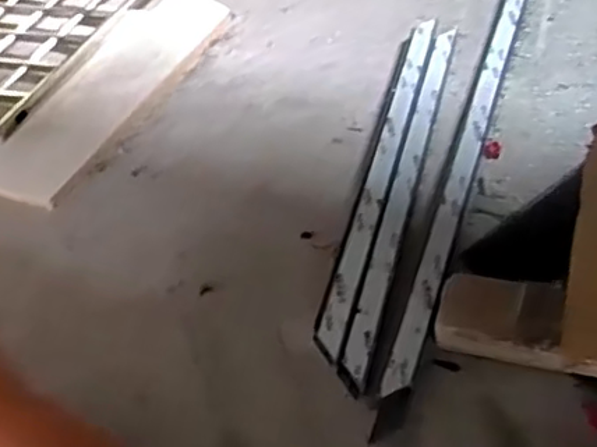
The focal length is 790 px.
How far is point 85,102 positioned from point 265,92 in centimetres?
26.9

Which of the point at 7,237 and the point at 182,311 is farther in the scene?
the point at 7,237

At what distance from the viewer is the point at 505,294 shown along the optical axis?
31.72 inches

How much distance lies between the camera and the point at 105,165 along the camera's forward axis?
1.112 meters

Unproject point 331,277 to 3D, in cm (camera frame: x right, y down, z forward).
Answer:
(3.8, 6.1, 90.2)

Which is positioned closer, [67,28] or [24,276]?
[24,276]

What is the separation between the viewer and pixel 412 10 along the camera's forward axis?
1289 millimetres

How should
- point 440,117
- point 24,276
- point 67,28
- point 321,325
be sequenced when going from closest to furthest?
point 321,325, point 24,276, point 440,117, point 67,28

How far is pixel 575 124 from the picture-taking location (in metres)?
1.023

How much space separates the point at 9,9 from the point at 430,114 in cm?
83.0

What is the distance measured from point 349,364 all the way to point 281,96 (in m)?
0.501

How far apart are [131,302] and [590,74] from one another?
704 mm

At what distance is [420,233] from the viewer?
0.938 meters

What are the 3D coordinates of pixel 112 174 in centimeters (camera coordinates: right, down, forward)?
(-25.2, -6.7, 109.8)

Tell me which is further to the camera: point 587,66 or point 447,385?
point 587,66

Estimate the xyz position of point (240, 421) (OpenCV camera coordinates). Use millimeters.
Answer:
(-56, 194, 797)

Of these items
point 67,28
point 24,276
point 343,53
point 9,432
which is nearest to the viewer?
point 9,432

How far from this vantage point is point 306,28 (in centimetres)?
130.1

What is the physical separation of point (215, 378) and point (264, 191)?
0.944 ft

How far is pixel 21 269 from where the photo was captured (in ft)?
3.264

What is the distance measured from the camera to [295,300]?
0.891 m

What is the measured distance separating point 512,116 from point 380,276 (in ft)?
1.154

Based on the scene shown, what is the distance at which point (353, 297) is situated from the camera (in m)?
0.875
